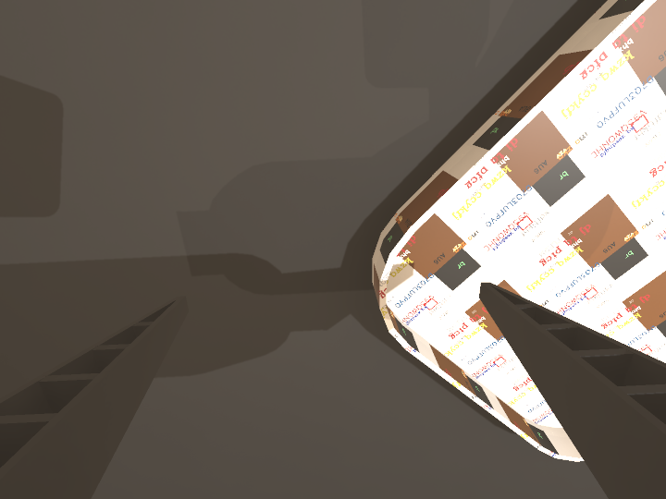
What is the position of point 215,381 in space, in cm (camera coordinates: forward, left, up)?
(18.3, 6.2, -6.9)

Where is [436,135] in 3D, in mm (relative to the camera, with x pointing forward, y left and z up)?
(136, -40, 45)

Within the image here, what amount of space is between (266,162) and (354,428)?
0.513ft

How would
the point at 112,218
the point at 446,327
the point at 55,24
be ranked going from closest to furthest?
the point at 55,24, the point at 112,218, the point at 446,327

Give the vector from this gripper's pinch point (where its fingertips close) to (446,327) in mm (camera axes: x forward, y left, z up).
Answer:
(44, -55, -21)

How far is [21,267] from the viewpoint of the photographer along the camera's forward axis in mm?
153

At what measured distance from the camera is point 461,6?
0.119 metres

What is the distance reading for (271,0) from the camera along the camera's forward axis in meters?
0.117

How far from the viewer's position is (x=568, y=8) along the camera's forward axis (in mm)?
121

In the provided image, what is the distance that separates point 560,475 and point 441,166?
0.733 ft

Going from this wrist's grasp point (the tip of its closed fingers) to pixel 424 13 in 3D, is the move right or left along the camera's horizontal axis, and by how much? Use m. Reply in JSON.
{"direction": "right", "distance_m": 0.031}

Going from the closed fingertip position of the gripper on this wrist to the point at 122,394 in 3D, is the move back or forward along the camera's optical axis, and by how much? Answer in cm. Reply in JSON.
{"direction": "back", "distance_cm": 4.1}

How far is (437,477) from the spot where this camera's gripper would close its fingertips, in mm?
173

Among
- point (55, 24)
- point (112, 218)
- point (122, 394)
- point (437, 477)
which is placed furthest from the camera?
point (437, 477)

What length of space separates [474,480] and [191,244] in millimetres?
228

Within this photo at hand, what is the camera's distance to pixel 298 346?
0.176 meters

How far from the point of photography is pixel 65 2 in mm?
115

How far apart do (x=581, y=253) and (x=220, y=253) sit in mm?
161

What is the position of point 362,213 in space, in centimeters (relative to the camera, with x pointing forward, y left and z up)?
(14.9, -1.2, 1.5)

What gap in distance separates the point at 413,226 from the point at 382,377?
96mm

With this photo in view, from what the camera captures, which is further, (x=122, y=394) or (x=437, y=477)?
(x=437, y=477)

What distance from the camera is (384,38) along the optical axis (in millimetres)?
122

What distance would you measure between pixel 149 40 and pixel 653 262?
8.96 inches

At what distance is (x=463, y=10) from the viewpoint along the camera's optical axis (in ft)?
0.393

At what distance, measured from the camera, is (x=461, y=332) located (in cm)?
17.2

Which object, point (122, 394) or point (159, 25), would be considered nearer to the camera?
point (122, 394)
